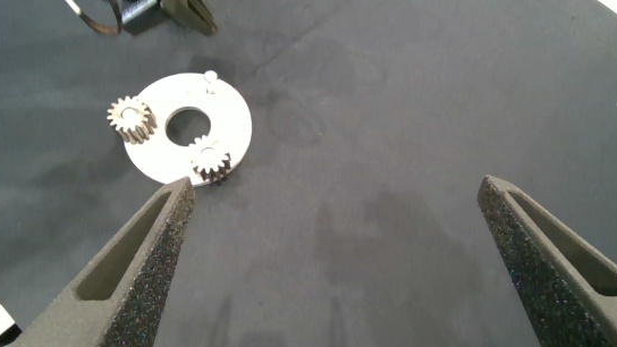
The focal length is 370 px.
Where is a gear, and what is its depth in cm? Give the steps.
Location: (132, 118)
Endpoints: (118, 132), (147, 106)
Apparent size = sqrt((147 - 118)**2 + (132 - 106)**2) = 39 px
Physical size ~ 4.0 cm
Depth = focal length * physical size / apparent size = 370 * 4.0 / 39 = 37.9 cm
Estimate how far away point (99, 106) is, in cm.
41.2
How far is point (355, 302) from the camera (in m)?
0.367
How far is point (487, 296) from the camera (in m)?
0.379
